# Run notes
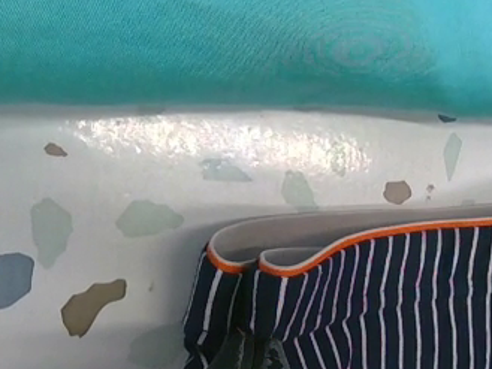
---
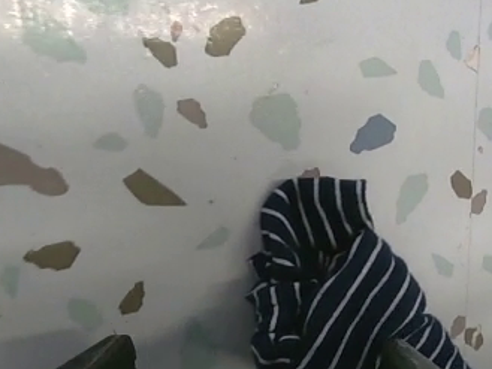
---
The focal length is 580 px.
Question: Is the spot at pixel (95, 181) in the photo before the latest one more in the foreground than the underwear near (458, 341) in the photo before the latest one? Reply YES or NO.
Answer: YES.

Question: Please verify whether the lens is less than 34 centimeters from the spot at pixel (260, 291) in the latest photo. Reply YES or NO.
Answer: YES.

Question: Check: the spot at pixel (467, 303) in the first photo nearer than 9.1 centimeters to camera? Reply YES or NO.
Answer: NO.

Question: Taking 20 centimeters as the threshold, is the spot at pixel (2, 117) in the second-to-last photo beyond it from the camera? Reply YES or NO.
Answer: NO.

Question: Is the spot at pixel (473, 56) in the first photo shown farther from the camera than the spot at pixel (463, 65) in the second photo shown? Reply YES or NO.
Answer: NO.

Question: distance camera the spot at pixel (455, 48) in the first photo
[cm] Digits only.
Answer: 15.0

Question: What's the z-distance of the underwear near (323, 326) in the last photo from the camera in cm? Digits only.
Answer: 15.3

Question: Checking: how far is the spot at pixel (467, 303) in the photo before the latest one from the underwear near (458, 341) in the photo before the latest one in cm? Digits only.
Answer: 1.3

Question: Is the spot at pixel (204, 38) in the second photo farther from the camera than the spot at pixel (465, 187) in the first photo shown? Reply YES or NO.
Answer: NO.

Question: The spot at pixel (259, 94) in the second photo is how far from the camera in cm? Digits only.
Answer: 17.6

